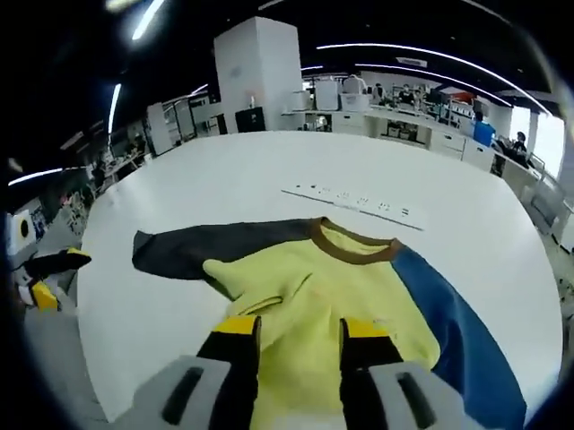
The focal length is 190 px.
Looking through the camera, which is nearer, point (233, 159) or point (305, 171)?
point (305, 171)

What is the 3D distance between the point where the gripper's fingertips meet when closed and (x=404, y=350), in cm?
11.4

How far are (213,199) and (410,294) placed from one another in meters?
0.439

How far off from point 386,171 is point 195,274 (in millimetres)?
500

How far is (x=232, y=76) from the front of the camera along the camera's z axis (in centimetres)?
208.1

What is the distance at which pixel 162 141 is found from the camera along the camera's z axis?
15.195 ft

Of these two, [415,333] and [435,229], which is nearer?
[415,333]

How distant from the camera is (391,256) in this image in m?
0.234

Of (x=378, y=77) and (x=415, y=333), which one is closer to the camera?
(x=415, y=333)

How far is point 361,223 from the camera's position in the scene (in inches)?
11.88

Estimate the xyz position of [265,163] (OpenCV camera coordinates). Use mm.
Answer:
(-98, -214, 575)

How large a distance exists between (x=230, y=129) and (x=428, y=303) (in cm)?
335.8

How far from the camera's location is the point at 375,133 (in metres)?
2.225

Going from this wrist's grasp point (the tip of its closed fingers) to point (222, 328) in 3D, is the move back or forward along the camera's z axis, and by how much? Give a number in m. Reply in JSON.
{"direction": "back", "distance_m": 0.038}

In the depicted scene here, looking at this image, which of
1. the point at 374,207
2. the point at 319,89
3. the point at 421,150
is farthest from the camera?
the point at 319,89

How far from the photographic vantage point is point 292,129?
264.7cm

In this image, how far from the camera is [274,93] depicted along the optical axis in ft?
7.221

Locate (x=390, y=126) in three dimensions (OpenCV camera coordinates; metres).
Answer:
(2.244, -2.462, 3.599)

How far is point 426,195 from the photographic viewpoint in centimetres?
35.2

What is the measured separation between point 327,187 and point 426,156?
0.500 m

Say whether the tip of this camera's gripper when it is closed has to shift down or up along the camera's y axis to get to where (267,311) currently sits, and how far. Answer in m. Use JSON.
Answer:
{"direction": "down", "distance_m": 0.024}

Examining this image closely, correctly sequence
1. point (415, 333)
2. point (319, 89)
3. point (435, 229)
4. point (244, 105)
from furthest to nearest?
point (244, 105) > point (319, 89) > point (435, 229) > point (415, 333)

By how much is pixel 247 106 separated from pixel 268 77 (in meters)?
0.542

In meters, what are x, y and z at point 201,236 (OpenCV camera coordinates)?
(-0.170, 0.012, 0.312)

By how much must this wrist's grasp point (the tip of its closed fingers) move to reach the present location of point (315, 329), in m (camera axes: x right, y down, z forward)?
(0.007, 0.037, 0.032)

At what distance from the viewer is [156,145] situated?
4.502m

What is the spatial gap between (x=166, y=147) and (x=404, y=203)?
6937mm
